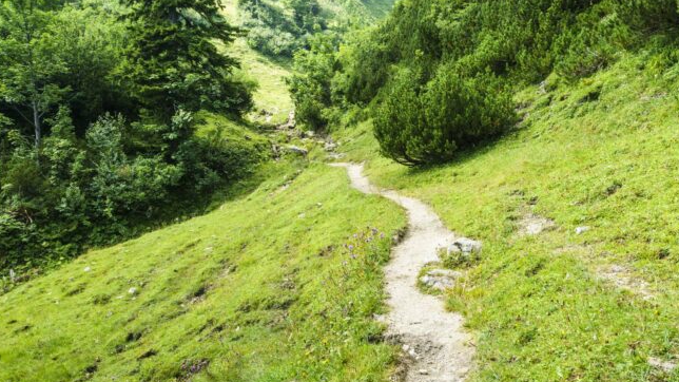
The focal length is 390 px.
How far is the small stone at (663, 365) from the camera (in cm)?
457.8
